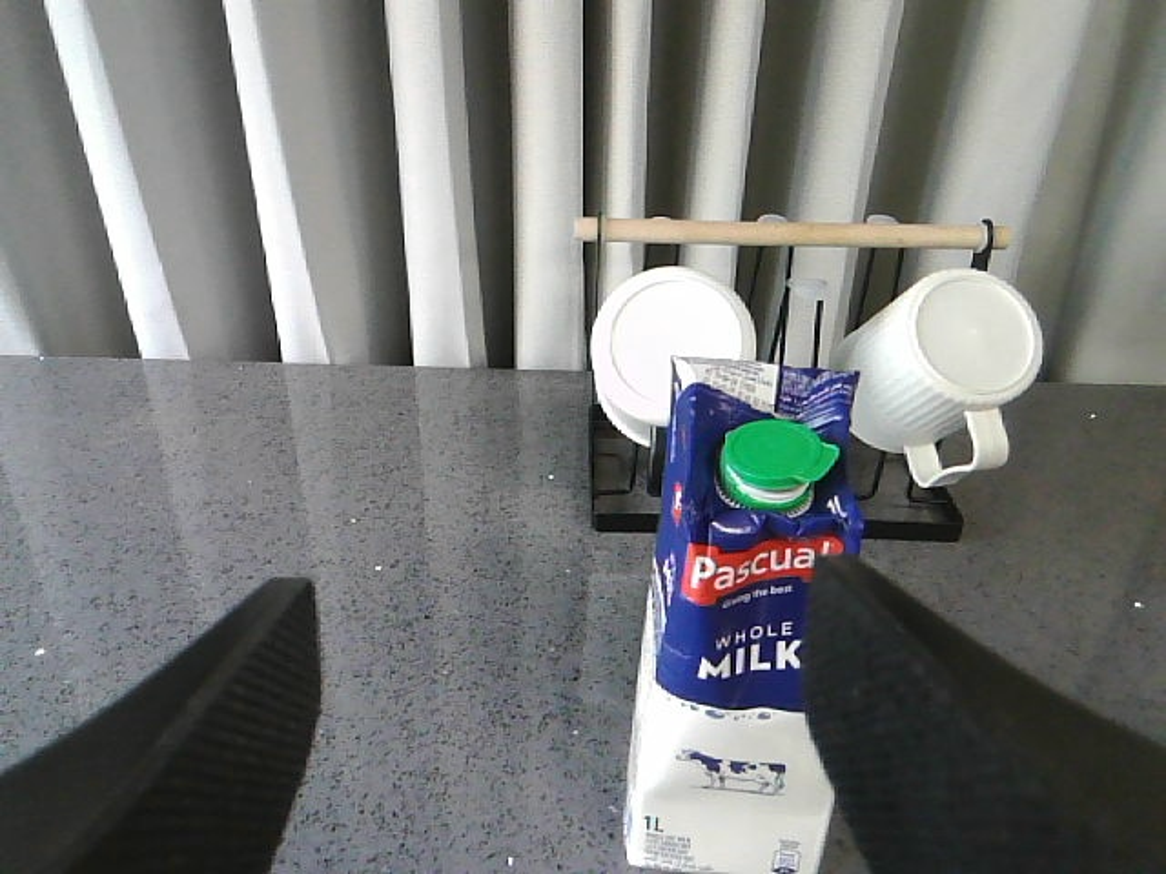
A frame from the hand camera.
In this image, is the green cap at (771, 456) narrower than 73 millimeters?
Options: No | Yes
Yes
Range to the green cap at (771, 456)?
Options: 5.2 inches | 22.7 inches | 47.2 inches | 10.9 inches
10.9 inches
